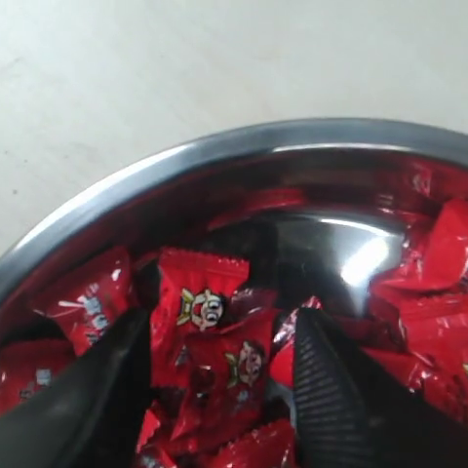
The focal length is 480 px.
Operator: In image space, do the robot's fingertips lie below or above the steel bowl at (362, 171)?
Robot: Below.
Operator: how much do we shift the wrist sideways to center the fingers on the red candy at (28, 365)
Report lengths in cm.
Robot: left by 5.5
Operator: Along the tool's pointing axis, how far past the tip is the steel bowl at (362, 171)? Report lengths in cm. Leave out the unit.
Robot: 2.1
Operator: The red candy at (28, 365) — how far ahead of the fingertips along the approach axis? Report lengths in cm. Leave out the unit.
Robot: 1.2
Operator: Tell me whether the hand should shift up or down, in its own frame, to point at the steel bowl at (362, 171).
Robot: up
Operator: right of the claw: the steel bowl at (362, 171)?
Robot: Yes.
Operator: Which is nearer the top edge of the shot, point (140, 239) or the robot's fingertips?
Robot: Point (140, 239).
